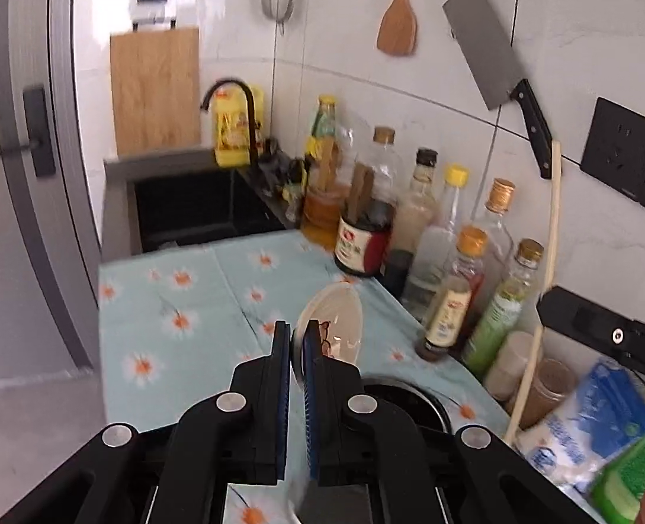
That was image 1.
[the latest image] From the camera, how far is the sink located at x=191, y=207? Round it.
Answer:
Its depth is about 104cm.
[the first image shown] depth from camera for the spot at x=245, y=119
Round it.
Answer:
It's roughly 98cm from the lens.
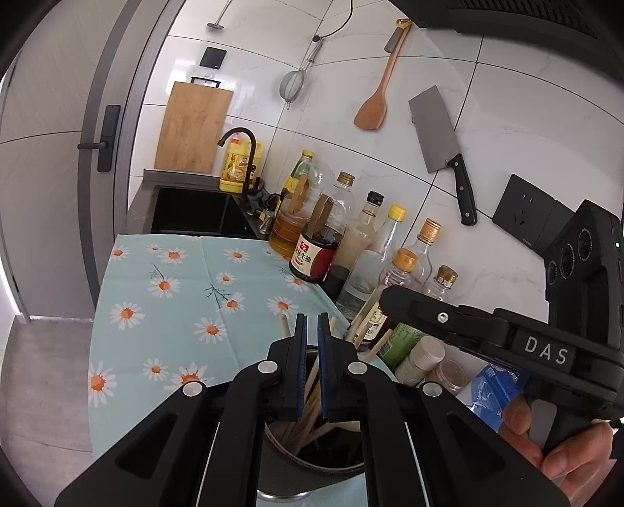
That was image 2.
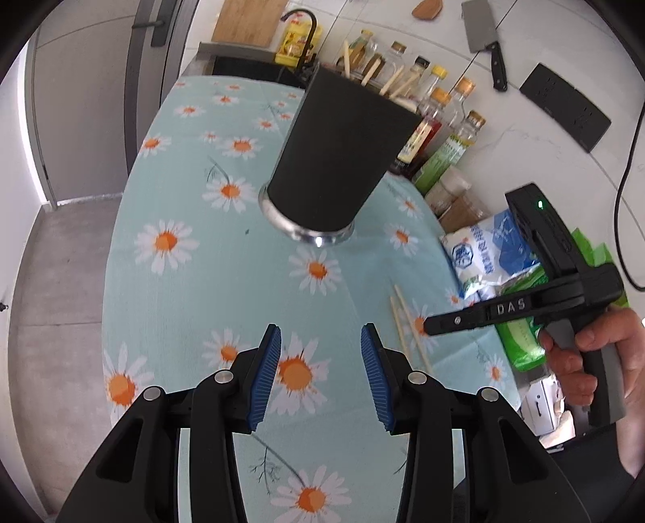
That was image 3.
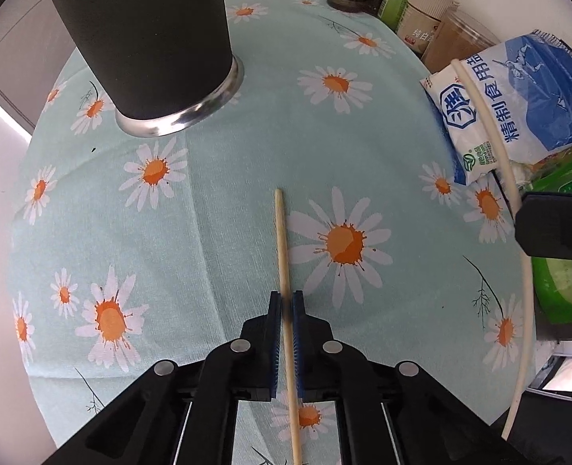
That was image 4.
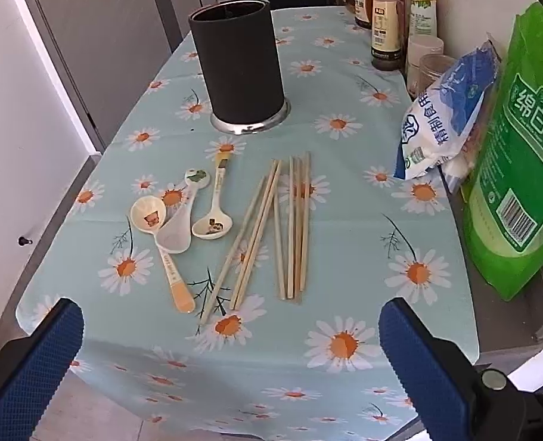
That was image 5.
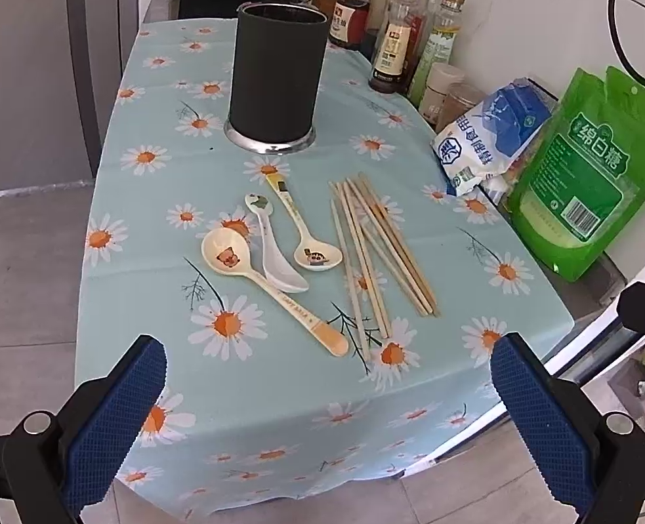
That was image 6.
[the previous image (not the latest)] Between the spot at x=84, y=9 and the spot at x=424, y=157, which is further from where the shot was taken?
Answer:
the spot at x=84, y=9
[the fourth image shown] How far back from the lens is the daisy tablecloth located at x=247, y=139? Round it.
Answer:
I'd say 15cm.
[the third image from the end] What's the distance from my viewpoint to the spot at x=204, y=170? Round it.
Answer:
The camera is 15cm from the spot at x=204, y=170.
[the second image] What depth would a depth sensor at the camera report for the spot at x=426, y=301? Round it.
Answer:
I'd estimate 11cm.
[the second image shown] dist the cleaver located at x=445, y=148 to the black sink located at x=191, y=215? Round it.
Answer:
It's about 92cm.
